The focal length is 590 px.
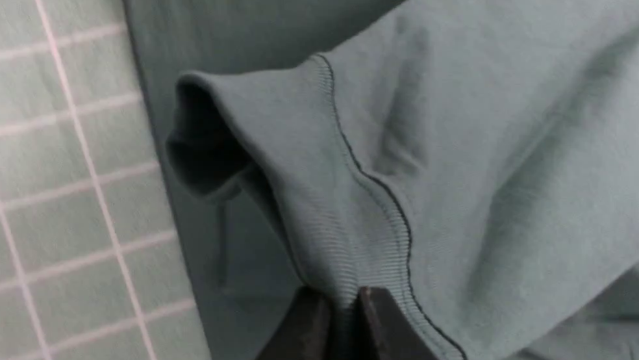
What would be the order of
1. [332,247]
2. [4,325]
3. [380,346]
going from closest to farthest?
[380,346] < [332,247] < [4,325]

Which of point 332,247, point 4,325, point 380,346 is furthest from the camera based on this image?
point 4,325

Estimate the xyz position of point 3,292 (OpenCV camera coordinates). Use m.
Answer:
(-0.158, 0.056, 0.299)

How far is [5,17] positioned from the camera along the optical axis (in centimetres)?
30.4

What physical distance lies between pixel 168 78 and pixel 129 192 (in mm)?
62

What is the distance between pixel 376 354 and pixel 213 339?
9.28 inches

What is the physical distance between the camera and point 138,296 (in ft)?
1.00

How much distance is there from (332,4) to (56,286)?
203 millimetres

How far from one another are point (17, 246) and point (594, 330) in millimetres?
307

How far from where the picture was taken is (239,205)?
0.31m

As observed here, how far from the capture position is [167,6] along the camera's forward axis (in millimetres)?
308

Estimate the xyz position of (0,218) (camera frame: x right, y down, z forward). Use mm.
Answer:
(-160, 19, 299)

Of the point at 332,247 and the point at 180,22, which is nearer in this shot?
the point at 332,247

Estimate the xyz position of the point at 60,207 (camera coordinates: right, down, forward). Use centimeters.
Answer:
(-13.2, 1.4, 30.3)

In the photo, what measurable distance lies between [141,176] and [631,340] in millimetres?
278

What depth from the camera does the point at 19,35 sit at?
0.999 ft

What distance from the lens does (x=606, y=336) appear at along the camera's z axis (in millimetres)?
319

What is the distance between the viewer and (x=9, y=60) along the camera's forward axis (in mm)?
303

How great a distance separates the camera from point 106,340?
0.30 metres

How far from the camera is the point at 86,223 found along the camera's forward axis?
0.30 metres

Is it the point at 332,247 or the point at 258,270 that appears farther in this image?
the point at 258,270

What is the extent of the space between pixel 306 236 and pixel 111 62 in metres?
0.23
